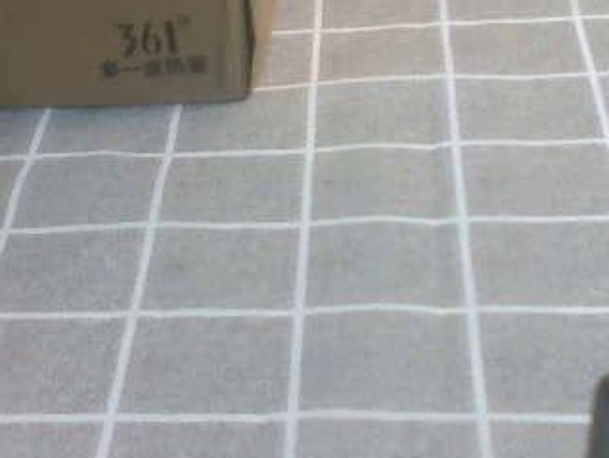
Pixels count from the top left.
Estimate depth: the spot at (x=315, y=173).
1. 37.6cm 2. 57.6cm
1
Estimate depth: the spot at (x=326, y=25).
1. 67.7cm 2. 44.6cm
2
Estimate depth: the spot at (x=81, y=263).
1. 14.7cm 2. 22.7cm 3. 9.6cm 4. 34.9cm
4
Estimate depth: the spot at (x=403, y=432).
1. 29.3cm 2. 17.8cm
1
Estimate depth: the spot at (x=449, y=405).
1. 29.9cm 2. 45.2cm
1
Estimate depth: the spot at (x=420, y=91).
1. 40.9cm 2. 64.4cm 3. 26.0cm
1
